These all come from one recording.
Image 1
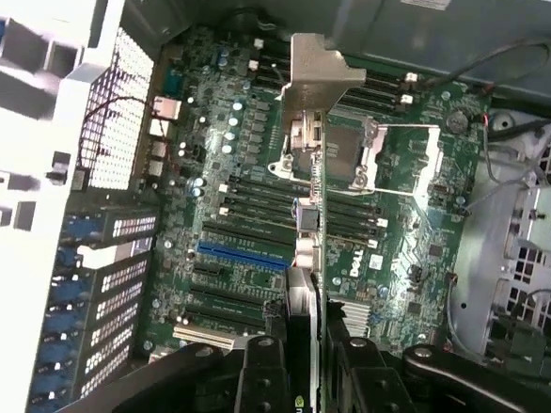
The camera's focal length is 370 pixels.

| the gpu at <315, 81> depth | 11.6 centimeters |
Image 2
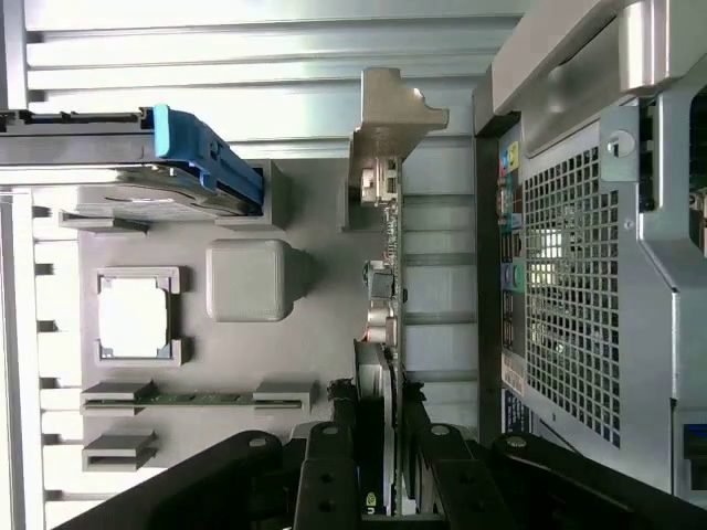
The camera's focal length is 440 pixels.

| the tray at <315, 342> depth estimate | 28.7 centimeters |
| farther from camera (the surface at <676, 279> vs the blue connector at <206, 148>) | the blue connector at <206, 148> |
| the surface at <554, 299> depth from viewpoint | 20.0 centimeters |
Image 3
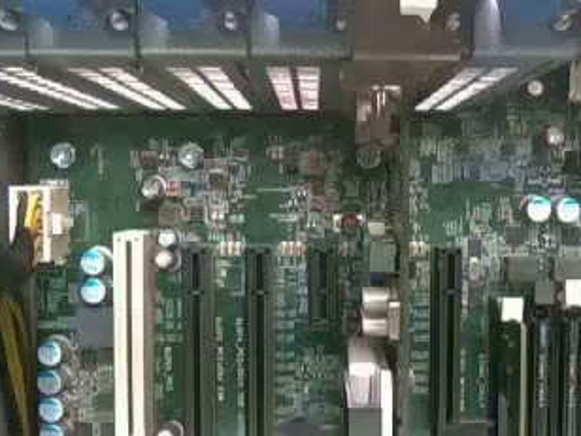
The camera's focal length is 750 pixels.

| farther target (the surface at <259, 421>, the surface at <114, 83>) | the surface at <259, 421> |
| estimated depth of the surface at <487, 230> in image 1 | 35.8 centimeters |
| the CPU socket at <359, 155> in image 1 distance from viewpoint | 34.6 centimeters |
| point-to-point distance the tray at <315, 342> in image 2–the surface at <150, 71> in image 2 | 21.7 centimeters |
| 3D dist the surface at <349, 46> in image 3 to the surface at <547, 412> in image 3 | 16.0 centimeters |
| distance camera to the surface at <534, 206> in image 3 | 23.3 centimeters |
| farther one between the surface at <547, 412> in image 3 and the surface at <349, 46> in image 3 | the surface at <547, 412> in image 3 |
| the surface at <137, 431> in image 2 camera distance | 29.1 centimeters |
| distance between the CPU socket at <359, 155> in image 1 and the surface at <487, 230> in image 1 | 14.9 centimeters |
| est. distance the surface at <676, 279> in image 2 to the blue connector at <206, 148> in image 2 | 15.5 centimeters |
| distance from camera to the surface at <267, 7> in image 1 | 30.2 centimeters |
